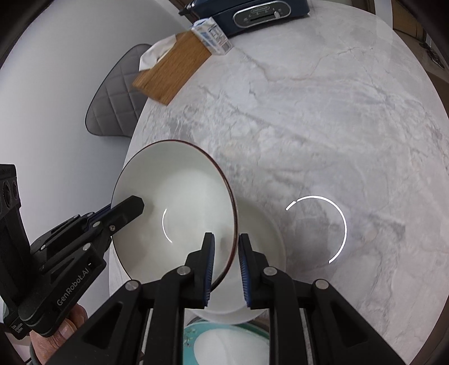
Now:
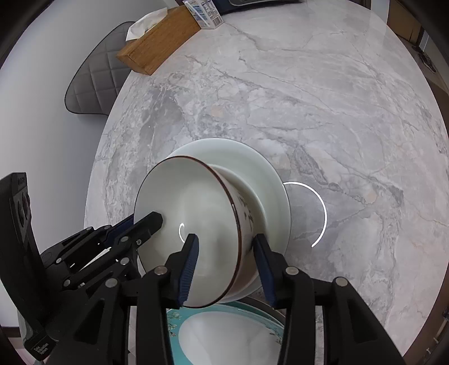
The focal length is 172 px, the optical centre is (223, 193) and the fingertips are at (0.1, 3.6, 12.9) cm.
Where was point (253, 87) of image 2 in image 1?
[263, 125]
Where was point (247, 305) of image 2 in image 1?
[255, 328]
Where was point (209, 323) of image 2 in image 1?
[222, 339]
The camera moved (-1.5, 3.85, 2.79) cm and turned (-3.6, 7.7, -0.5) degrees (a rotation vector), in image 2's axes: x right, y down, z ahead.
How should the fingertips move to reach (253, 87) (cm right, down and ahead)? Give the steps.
In image 1: (263, 125)
Lens distortion: too large to triangulate
Depth ≈ 22.2 cm
Right of the camera ≈ 4.5 cm
Down from the camera ≈ -16.1 cm
From the fingertips = (right, down, depth) - fingertips = (4.5, -16.1, 22.2) - (0.1, 3.6, 12.9) = (4.4, -19.7, 9.3) cm
Between the fingers? no
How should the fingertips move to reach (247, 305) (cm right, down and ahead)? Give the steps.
In image 1: (255, 328)
Lens distortion: too large to triangulate
Depth ≈ 16.3 cm
Right of the camera ≈ 2.7 cm
Down from the camera ≈ 12.6 cm
From the fingertips = (right, down, depth) - fingertips = (2.7, 12.6, 16.3) - (0.1, 3.6, 12.9) = (2.6, 9.0, 3.4) cm
Between the fingers? no
